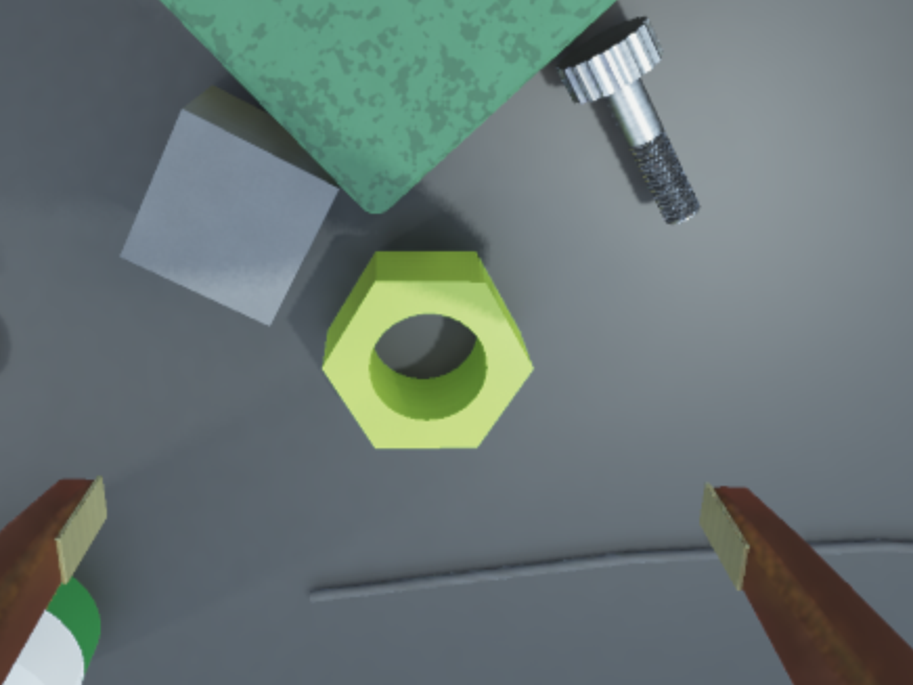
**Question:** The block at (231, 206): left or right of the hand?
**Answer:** Left

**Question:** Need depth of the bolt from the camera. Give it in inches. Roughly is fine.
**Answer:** 6 inches

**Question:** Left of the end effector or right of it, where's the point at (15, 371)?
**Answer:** Left

